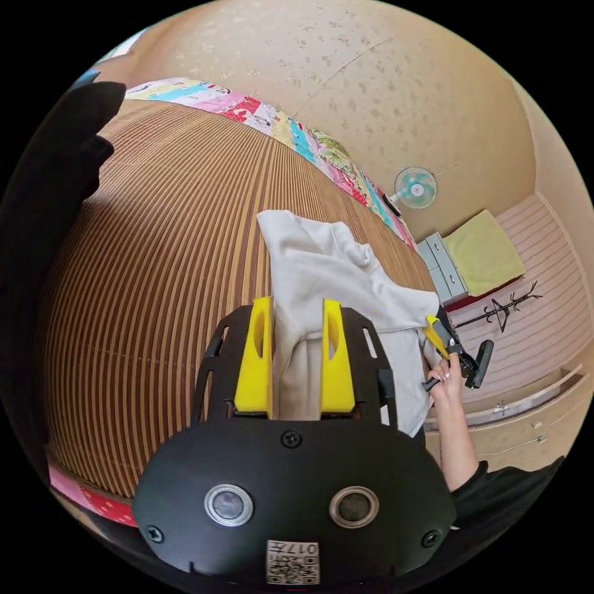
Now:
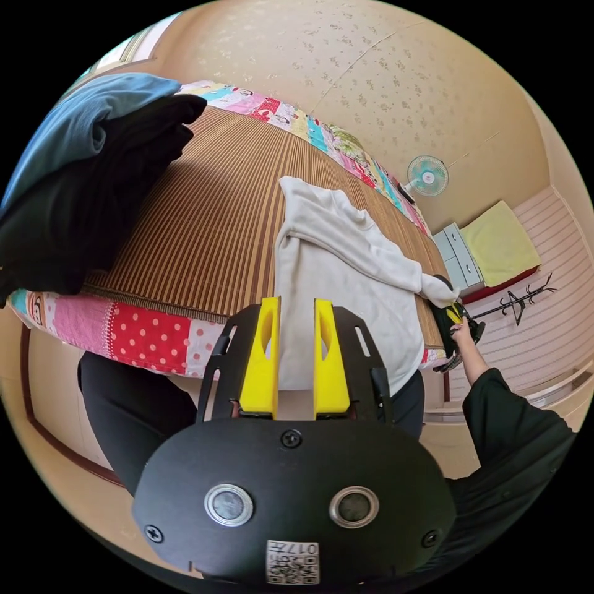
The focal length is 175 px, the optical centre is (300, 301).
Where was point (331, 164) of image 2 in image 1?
[320, 178]
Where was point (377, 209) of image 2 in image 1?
[374, 235]
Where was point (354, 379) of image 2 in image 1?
on the gripper
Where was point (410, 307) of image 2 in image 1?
[417, 363]
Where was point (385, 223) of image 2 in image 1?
[383, 252]
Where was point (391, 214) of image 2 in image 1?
[386, 237]
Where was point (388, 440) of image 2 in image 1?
on the gripper
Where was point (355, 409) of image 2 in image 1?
on the gripper
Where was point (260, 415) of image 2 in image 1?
on the gripper
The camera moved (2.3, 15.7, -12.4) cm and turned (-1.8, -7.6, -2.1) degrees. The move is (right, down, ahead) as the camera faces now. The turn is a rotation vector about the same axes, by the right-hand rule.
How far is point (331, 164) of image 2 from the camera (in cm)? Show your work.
Same point in image 1: (320, 178)
Lens distortion: too large to triangulate
Estimated depth ≈ 64.5 cm
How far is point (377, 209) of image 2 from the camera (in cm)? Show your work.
Same point in image 1: (374, 235)
Lens distortion: too large to triangulate
Estimated depth ≈ 70.2 cm
